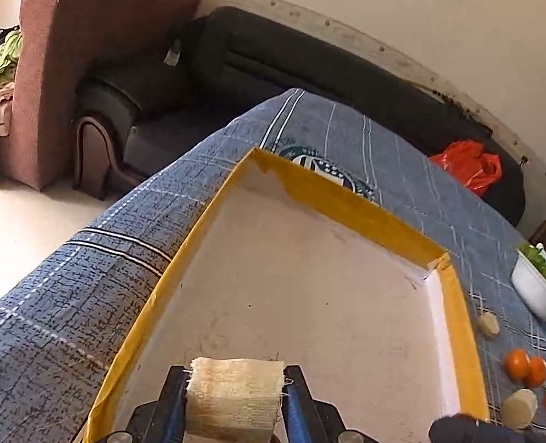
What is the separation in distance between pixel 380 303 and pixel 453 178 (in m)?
0.58

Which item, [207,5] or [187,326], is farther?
[207,5]

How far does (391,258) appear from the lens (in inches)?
13.30

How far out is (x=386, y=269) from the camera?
320 mm

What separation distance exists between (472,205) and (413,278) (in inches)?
17.23

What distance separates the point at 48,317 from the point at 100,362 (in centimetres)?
3.9

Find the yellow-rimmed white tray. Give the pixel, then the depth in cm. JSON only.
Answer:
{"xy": [460, 313], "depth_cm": 26.1}

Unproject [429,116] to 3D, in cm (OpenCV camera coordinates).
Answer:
(74.9, -53.2, 145.2)

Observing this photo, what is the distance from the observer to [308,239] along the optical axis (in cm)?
30.0

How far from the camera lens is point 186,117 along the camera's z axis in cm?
130.7

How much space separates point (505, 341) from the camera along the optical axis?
1.088ft

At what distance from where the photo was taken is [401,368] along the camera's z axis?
22.8cm

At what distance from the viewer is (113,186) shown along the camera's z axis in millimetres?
1269

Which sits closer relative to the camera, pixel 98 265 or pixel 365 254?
pixel 98 265

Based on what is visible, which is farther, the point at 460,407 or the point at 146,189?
the point at 146,189

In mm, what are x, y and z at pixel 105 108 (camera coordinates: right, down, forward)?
(-602, -450, 1106)

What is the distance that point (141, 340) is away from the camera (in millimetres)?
138

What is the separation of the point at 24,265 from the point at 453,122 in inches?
76.08
